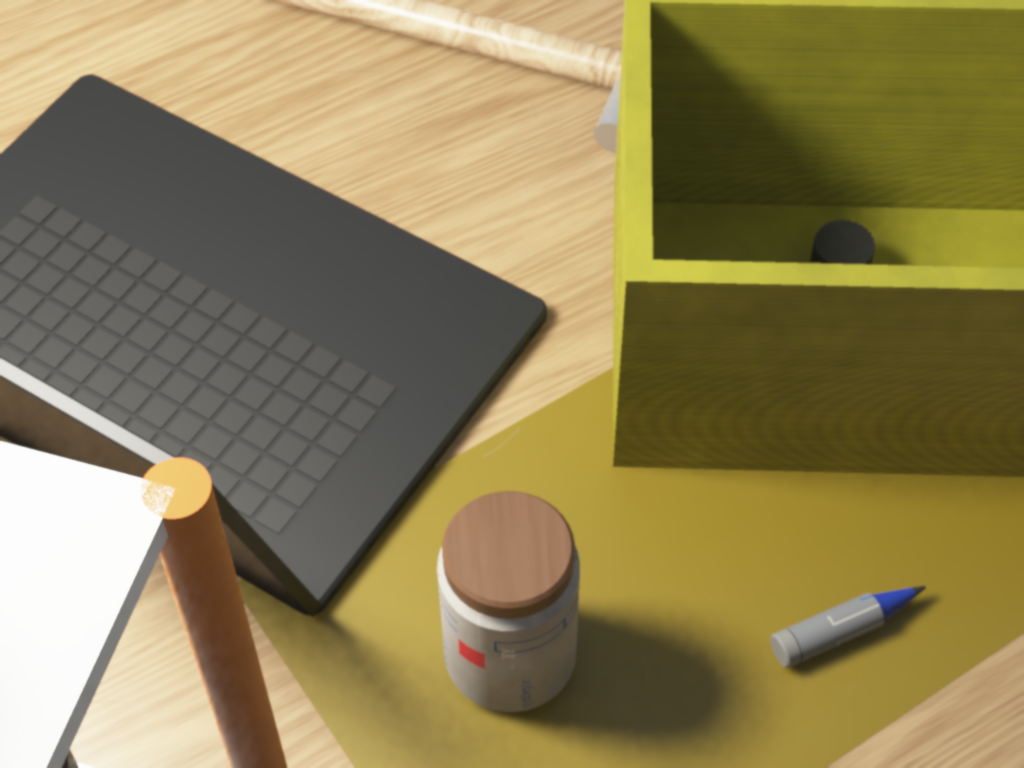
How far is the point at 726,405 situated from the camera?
0.989m

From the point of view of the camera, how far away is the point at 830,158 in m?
1.106

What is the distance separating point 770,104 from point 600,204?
13.2 cm

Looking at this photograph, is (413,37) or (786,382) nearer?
(786,382)

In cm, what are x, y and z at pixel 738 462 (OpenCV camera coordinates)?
(12.4, 4.3, 103.5)

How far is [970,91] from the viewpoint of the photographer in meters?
1.055

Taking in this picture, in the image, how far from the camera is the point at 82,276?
1104 mm

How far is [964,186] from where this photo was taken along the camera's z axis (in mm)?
1123

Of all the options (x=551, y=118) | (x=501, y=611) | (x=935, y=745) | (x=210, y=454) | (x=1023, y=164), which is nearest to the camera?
(x=501, y=611)

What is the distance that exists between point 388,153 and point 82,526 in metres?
0.717

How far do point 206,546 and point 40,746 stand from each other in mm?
74

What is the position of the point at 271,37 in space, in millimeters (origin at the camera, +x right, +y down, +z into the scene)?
(-157, -226, 1230)

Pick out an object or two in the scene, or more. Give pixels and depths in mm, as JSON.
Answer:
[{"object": "hammer", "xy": [491, 44], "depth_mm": 1198}, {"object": "marker", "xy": [838, 625], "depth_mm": 968}]

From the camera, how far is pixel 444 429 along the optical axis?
104.3 cm

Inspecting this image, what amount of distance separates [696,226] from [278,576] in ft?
1.199

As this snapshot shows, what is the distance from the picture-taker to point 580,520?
1.024m

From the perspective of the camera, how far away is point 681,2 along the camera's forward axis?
3.302 ft

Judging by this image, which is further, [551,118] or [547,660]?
[551,118]
